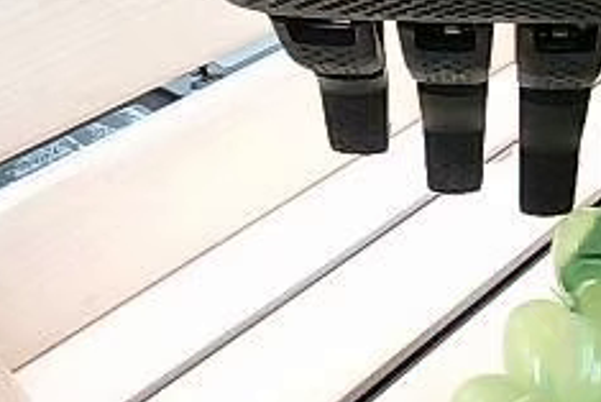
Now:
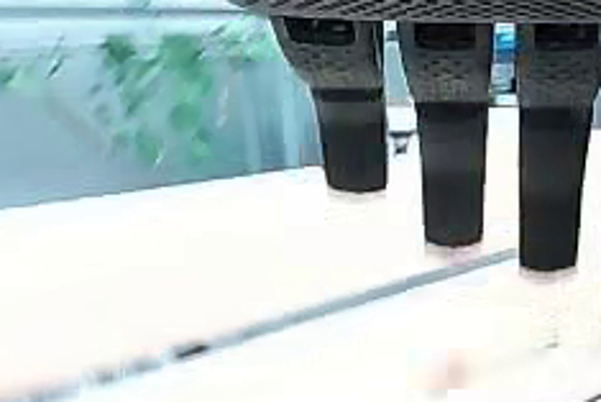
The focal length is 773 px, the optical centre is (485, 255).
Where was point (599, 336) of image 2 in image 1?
hidden
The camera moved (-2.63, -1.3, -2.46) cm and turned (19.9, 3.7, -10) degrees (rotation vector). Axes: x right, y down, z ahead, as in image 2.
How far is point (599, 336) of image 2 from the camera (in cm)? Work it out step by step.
Same point in image 1: hidden, so can't triangulate
Estimated depth ≈ 43.8 cm
